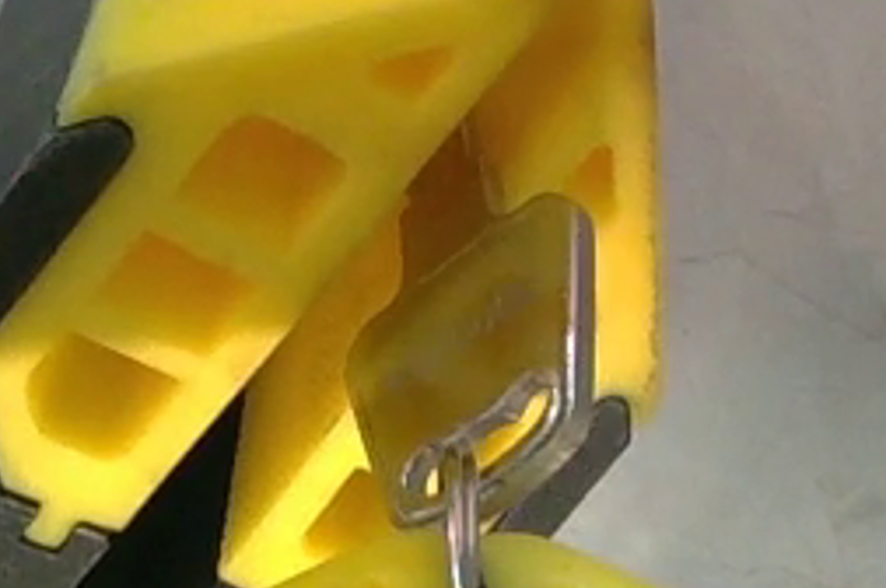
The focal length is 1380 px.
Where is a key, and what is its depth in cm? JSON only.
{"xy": [478, 316], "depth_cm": 10.9}
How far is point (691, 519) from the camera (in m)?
0.41
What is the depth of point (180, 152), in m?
0.10
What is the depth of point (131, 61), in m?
0.10
